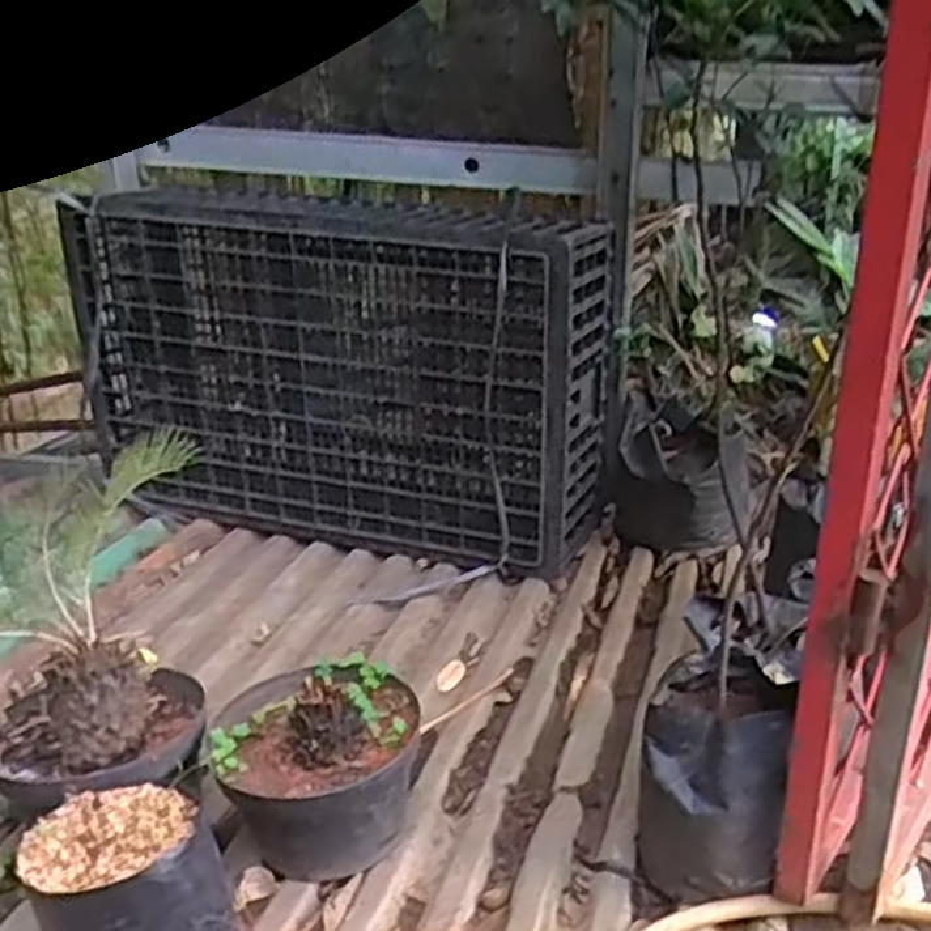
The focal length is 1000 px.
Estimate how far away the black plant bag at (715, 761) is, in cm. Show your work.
Endpoints: (715, 651), (688, 904)
Real size ≈ 26.4 cm
Apparent size = √((715 − 688)² + (904 − 651)²) = 254 px
Distance from the camera = focal length × real size / apparent size = 1000 × 26.4 / 254 = 103.9 cm
